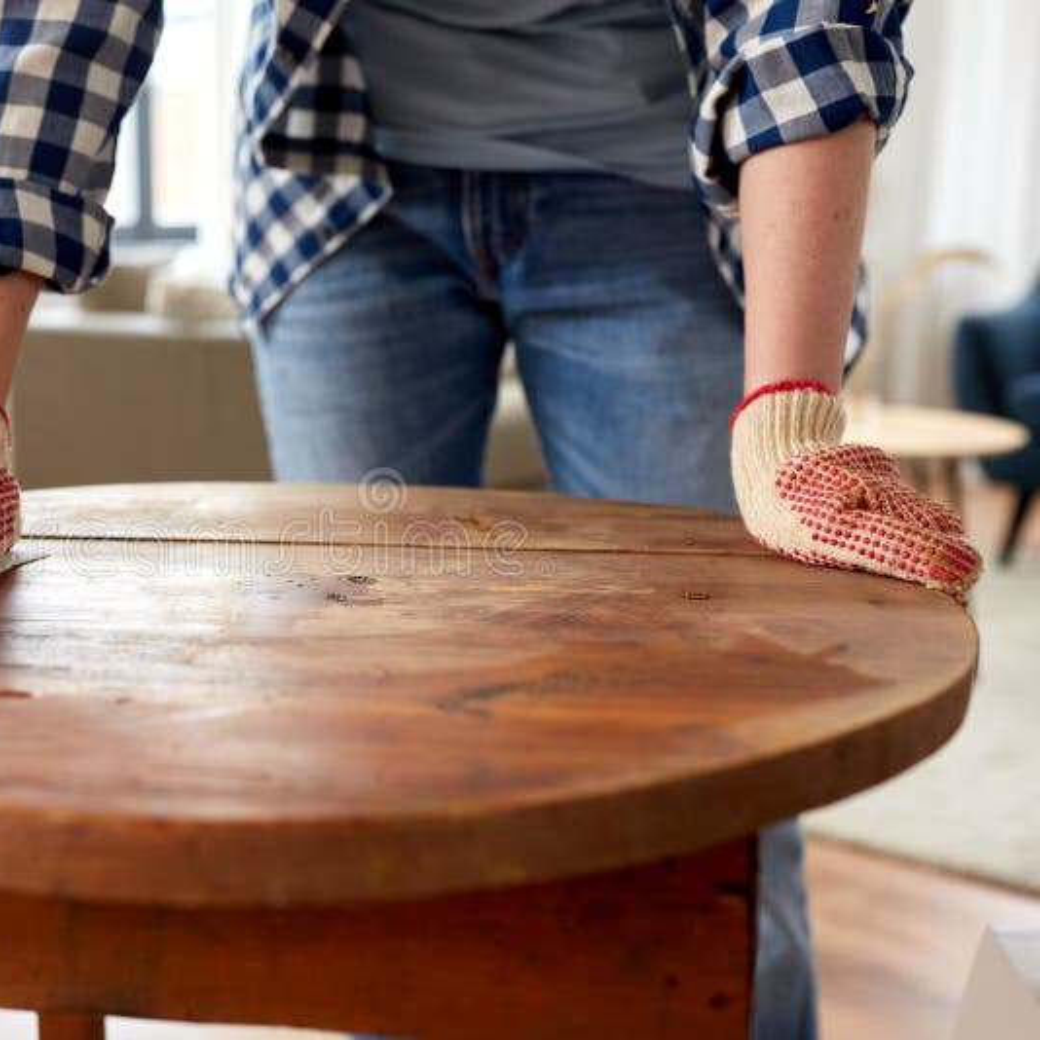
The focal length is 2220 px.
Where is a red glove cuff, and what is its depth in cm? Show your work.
Pixel: (778, 390)
Endpoints: (727, 419), (830, 386)
Size in pixels = √((830 − 727)² + (419 − 386)²) = 108 px
Real size ≈ 7.9 cm
Distance from the camera = focal length × real size ÷ size in pixels = 2220 × 7.9 ÷ 108 = 162.4 cm
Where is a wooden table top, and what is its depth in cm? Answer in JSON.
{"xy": [343, 700], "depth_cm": 134.6}
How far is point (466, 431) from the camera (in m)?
2.08
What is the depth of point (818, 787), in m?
1.28
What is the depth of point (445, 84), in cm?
199.9
